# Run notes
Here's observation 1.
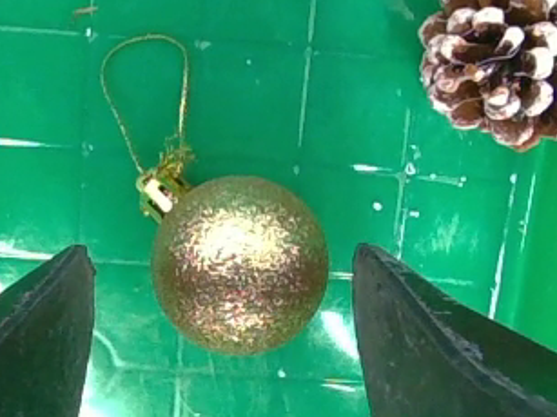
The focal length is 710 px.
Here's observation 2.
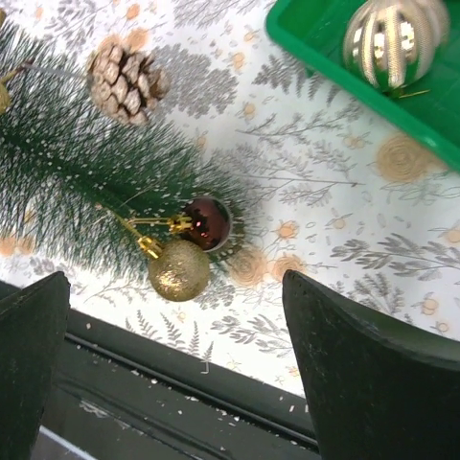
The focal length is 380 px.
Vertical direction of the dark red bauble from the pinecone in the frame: down
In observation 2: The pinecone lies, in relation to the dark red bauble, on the left side of it in the image.
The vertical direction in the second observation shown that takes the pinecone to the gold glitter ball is down.
